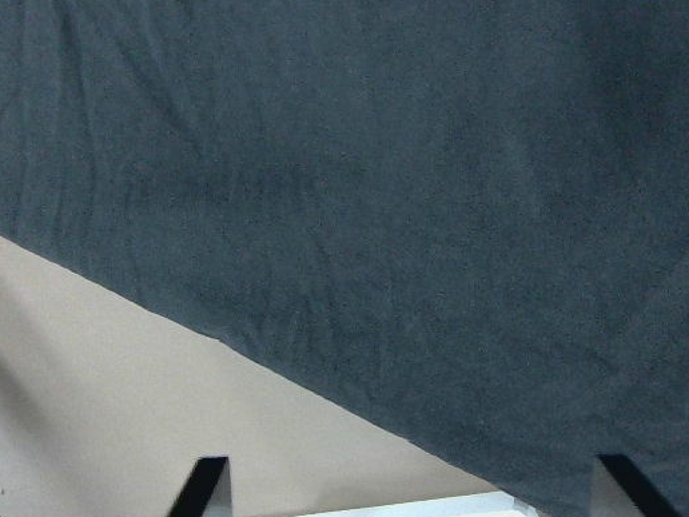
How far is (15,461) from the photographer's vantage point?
0.362m

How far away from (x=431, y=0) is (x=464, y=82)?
0.028 meters

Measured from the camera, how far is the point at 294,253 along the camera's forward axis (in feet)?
0.799

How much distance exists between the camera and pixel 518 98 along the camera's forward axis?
204 mm

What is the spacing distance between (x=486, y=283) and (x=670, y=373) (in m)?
0.071

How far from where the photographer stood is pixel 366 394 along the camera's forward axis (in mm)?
252

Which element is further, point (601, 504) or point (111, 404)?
point (111, 404)

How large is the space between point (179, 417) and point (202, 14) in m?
0.187

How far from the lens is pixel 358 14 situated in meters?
0.210

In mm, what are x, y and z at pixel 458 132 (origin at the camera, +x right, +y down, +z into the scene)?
(40, -44, 213)

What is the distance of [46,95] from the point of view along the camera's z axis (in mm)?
260

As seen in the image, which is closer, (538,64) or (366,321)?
(538,64)

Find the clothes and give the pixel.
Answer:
[373,167]

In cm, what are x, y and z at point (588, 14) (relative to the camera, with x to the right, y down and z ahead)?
(7.5, -7.6, 18.7)

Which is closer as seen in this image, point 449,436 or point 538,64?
point 538,64

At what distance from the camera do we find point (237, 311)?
25.7 centimetres

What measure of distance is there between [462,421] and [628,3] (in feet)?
0.521

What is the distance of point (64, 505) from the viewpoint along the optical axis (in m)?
0.361
